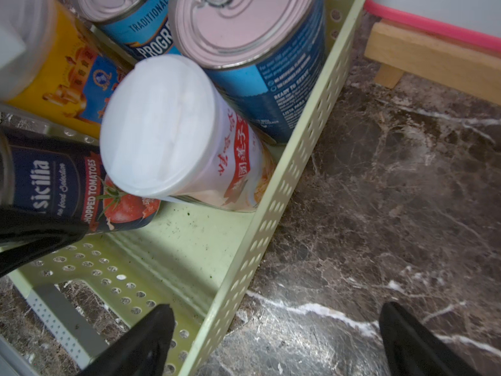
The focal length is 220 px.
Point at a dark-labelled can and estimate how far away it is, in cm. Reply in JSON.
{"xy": [30, 170], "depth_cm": 12.9}
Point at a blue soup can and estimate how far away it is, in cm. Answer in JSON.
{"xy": [133, 22], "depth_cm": 14.0}
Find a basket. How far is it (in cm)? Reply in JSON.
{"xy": [187, 261], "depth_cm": 22.7}
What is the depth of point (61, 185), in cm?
14.2
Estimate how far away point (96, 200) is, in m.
0.164
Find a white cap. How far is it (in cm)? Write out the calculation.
Pixel: (159, 125)
Edge pixels: (151, 197), (166, 54)
Apparent size = √((166 − 151)² + (197 − 54)²) = 144 px
Physical size ≈ 6.2 cm
Distance = focal length × physical size ÷ apparent size = 220 × 6.2 ÷ 144 = 9.5 cm
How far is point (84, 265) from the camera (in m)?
0.215
